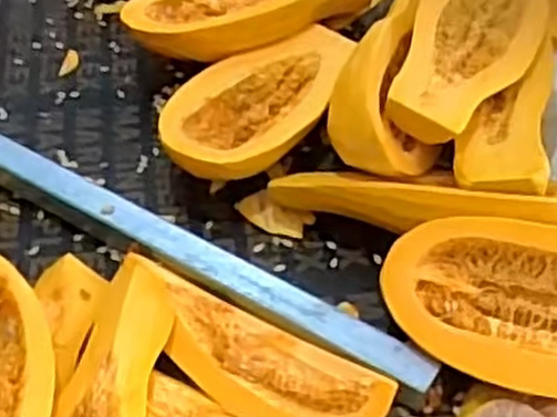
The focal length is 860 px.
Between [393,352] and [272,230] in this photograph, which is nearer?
[393,352]

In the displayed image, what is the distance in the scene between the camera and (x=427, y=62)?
0.965m

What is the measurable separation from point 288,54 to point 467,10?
22.4cm

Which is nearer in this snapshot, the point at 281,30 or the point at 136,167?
the point at 136,167

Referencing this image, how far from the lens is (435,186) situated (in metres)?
0.906

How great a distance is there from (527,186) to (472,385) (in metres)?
0.207

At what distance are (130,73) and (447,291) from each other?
0.552 meters

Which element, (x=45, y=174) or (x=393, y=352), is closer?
(x=393, y=352)

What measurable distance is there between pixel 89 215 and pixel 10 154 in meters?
0.158

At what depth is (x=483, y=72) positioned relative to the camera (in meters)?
0.979

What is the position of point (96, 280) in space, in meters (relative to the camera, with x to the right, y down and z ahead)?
(-0.183, 0.072, 0.859)

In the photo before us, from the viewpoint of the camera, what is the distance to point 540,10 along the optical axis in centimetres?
107.1

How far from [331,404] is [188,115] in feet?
1.321

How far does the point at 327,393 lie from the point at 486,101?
1.346 feet

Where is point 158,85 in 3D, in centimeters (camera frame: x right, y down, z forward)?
(-15.9, -16.3, 114.6)

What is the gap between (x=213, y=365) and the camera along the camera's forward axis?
2.612 feet

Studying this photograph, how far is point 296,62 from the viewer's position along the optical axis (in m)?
1.089

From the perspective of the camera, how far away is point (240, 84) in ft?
3.454

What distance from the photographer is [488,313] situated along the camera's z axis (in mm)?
840

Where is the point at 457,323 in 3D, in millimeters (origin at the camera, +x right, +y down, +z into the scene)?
(170, 109, 822)

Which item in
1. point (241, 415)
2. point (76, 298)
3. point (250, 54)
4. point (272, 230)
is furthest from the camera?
point (250, 54)

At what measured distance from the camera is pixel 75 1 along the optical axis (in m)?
1.254

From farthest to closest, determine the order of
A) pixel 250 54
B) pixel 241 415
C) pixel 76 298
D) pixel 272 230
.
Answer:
pixel 250 54
pixel 272 230
pixel 76 298
pixel 241 415
